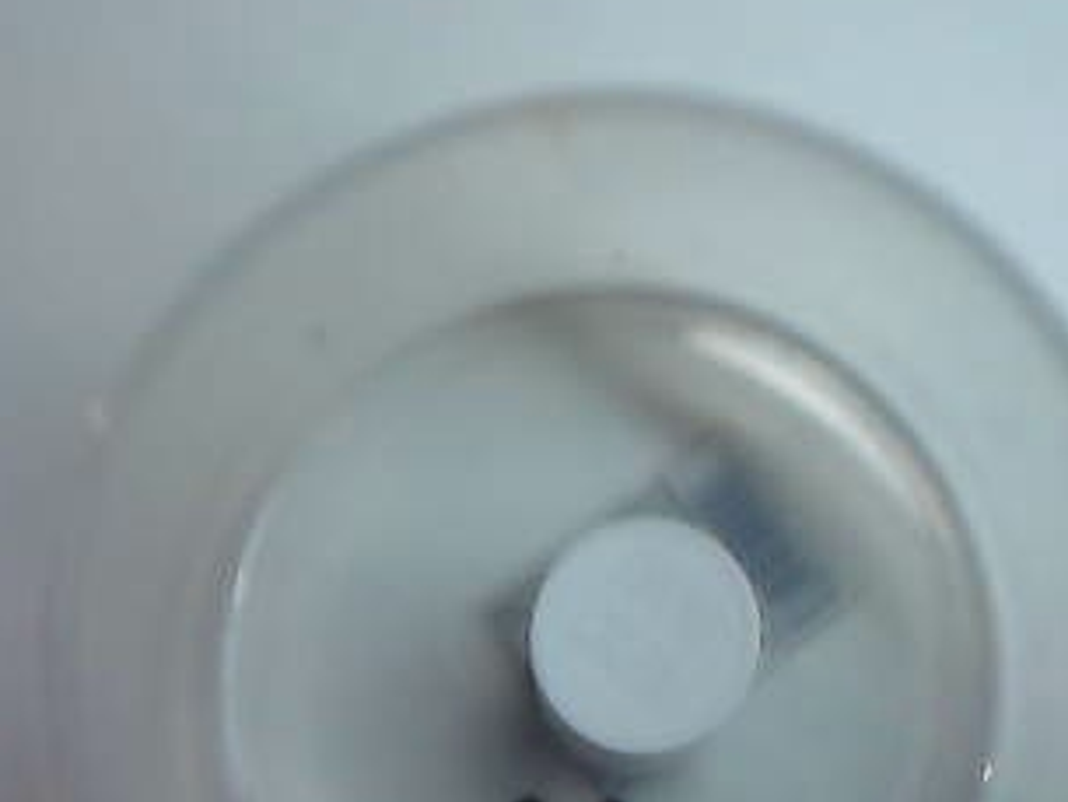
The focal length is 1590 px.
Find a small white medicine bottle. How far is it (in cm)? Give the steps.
Position in the image: (646, 639)
Opposite edges: (547, 723), (733, 557)
Span in pixels = sqrt((733 - 547)^2 + (723 - 557)^2) = 249 px
True span ≈ 3.4 cm
Depth = focal length * true span / span in pixels = 1590 * 3.4 / 249 = 21.7 cm
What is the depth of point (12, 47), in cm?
33.1
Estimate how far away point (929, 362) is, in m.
0.311
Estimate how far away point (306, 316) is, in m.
0.309
